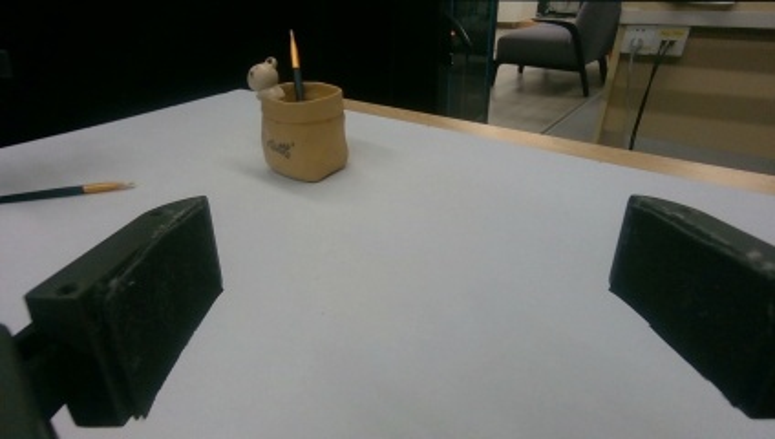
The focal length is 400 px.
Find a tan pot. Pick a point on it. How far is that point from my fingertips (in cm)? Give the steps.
Where the fingertips would meet: pixel (418, 242), depth ≈ 11.2 cm
Tan pot: pixel (302, 125), depth ≈ 34.9 cm
Ahead = object depth − fingertip depth = 34.9 − 11.2 = 23.7 cm
Right of the fingertips ≈ -8.3 cm
Down from the fingertips ≈ -8.9 cm
Total distance = √(ahead² + right² + down²) = √(23.7² + (-8.3)² + (-8.9)²) = 26.6 cm
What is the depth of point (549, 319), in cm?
21.9
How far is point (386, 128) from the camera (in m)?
0.50
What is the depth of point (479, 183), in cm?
36.3
